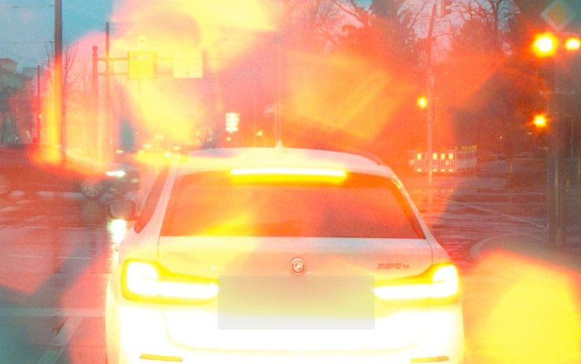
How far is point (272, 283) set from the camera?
4.93 m

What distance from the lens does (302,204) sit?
16.4 feet

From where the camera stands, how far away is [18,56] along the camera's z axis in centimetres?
4778

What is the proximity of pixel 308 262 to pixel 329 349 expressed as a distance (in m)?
0.39

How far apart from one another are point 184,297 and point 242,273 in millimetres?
283

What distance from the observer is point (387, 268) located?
4975mm

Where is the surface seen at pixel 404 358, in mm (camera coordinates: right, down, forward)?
(513, 765, 4960)

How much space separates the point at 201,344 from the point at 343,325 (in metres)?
0.65

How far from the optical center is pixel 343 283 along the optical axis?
4.97m

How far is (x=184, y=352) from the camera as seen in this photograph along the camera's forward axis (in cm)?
479

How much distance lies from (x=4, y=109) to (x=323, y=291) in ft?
148

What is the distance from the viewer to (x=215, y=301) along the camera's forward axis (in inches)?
193

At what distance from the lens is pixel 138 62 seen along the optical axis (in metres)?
68.5

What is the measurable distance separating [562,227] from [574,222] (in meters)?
0.06

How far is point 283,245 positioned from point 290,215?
0.13 m

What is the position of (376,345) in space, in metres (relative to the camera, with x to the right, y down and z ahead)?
(0.39, 0.71, 4.95)

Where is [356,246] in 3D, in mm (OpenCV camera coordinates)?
(304, 285, 4994)

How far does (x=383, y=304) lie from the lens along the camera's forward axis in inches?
196
